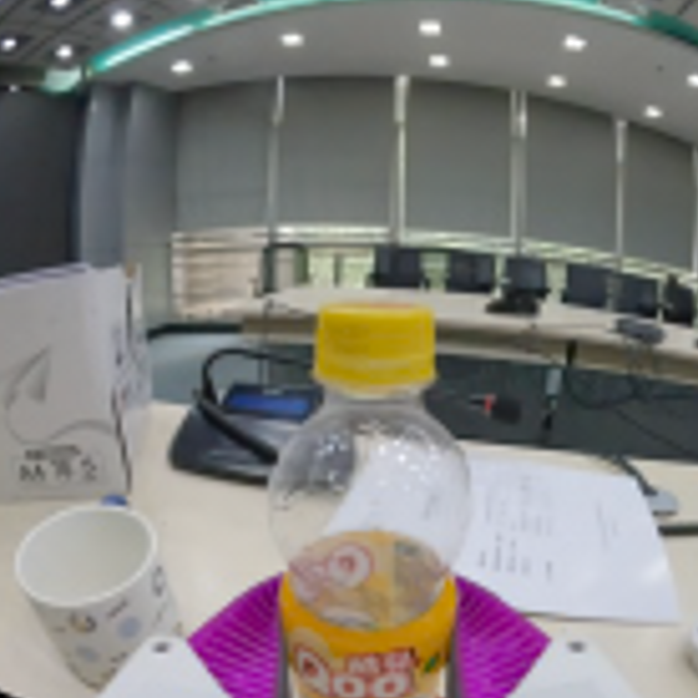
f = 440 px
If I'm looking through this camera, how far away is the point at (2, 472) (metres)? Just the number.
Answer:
0.334
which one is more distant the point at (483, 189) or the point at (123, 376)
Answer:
point at (483, 189)
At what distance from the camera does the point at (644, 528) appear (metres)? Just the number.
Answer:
0.313
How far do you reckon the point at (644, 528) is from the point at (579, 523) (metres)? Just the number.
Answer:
0.071
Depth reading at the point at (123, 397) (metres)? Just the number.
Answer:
0.411
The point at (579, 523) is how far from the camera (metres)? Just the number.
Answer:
0.330
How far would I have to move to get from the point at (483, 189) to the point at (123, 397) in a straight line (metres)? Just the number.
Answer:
5.016
